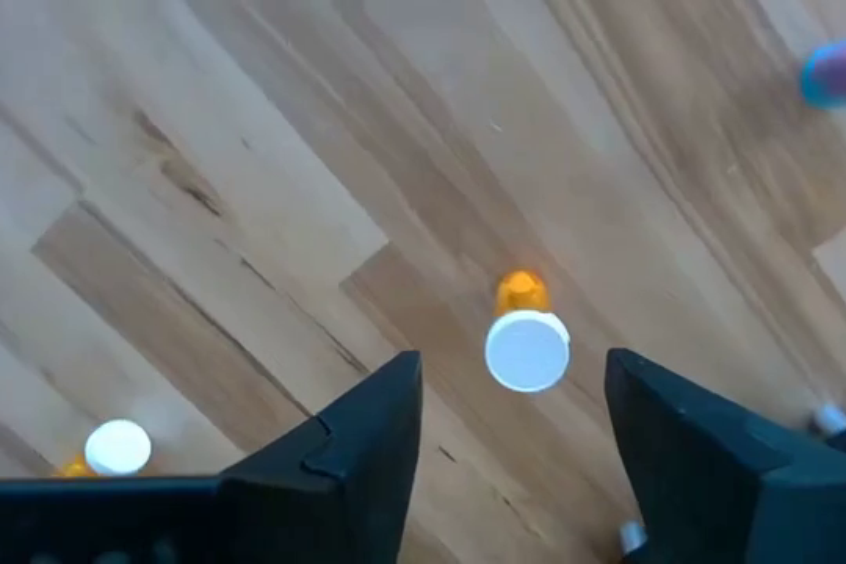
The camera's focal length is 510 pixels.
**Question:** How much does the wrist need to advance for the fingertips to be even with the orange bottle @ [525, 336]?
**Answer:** Approx. 45 mm.

